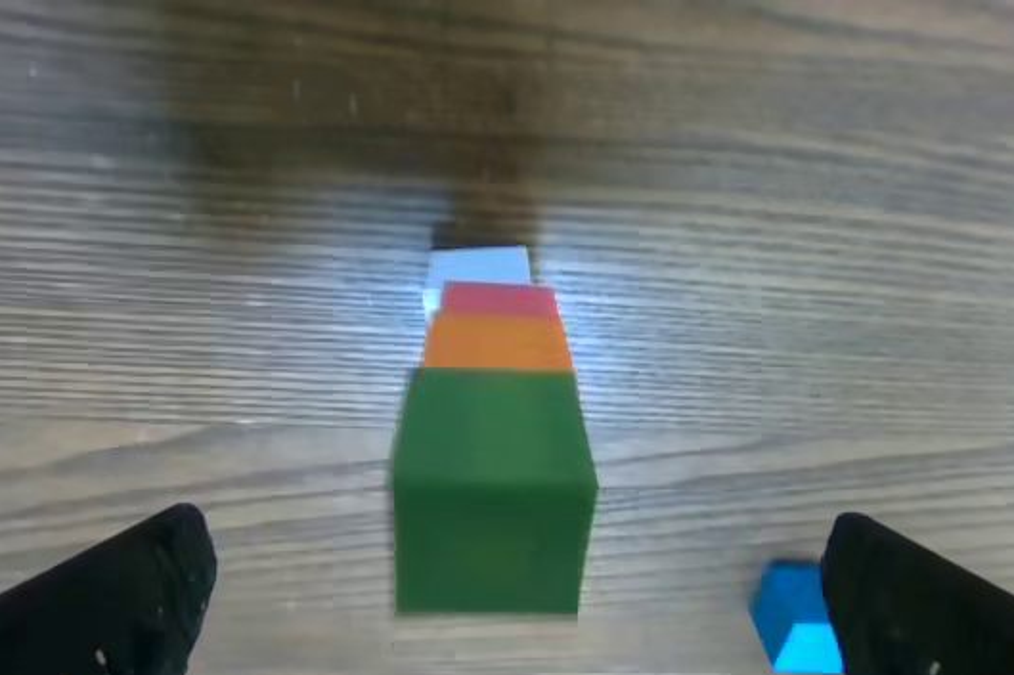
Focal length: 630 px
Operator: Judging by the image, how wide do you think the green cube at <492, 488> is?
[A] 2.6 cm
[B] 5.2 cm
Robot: A
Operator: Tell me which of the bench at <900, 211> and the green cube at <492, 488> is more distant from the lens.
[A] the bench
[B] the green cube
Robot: A
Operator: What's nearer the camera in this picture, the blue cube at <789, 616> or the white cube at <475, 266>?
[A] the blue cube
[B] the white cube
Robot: B
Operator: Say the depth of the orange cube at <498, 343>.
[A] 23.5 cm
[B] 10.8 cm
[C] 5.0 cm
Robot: B
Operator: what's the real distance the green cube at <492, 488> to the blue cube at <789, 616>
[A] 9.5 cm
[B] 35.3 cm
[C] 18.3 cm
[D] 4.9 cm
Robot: C
